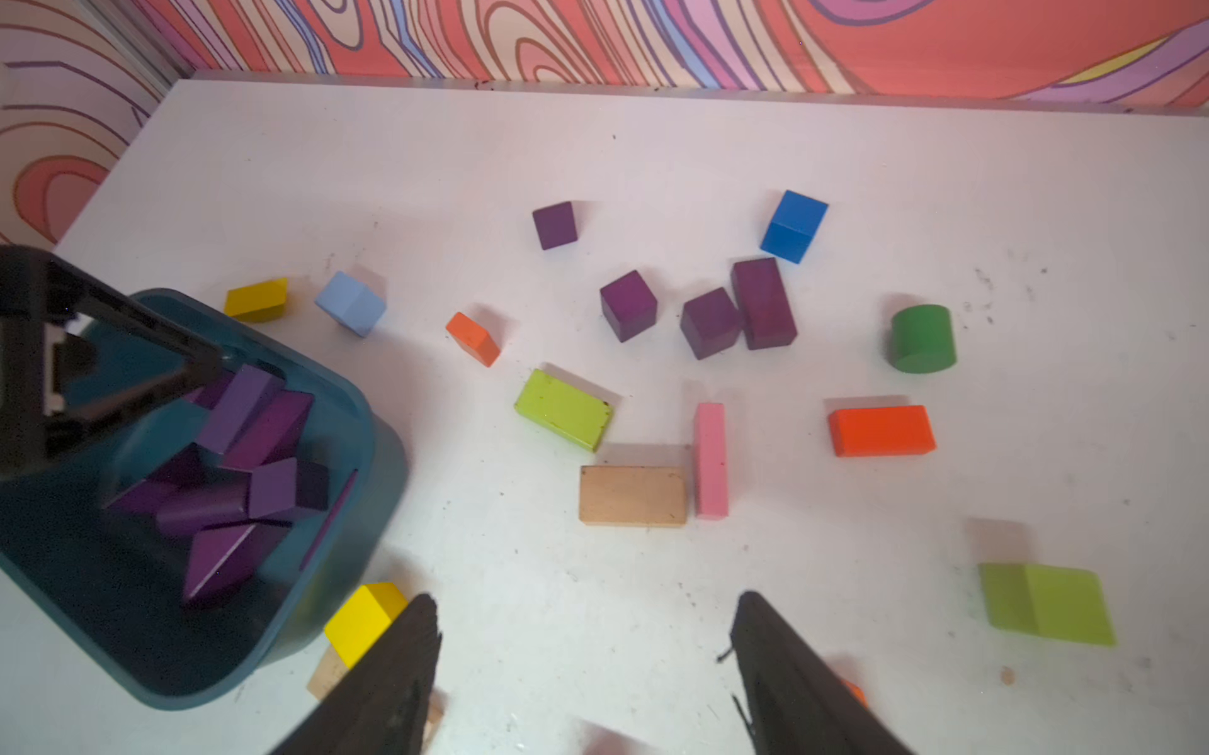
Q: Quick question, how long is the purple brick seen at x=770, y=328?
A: around 6.2 cm
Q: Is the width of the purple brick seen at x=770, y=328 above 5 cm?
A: no
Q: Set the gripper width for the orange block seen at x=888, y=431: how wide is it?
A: around 2.7 cm
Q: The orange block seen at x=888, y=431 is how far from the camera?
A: around 25.3 cm
